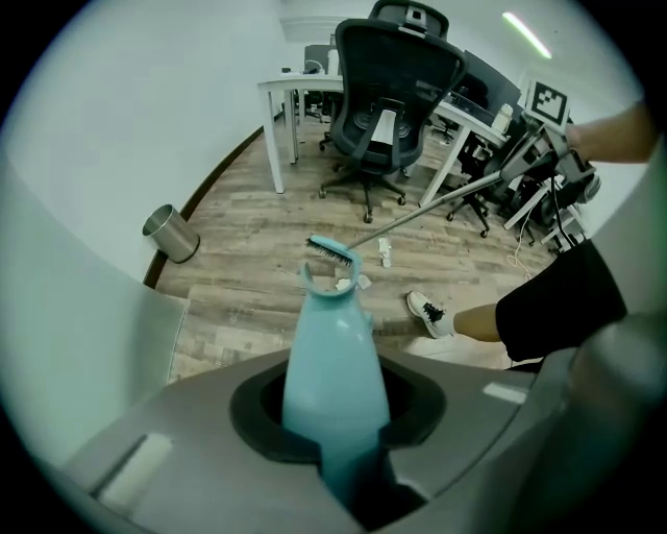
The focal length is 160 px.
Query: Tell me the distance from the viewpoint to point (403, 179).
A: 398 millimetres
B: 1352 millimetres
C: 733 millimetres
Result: B
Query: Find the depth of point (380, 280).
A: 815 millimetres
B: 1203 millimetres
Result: A
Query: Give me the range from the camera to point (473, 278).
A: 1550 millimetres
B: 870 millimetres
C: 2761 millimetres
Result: B
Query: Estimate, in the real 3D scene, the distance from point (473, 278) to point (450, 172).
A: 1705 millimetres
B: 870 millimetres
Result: A
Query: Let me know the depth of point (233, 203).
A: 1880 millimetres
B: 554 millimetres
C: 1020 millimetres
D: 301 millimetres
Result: C
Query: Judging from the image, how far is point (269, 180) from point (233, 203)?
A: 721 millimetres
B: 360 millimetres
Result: B
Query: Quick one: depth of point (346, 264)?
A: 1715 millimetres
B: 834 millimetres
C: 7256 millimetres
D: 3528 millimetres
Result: B
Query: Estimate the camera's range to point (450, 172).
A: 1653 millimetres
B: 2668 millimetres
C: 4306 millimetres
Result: A
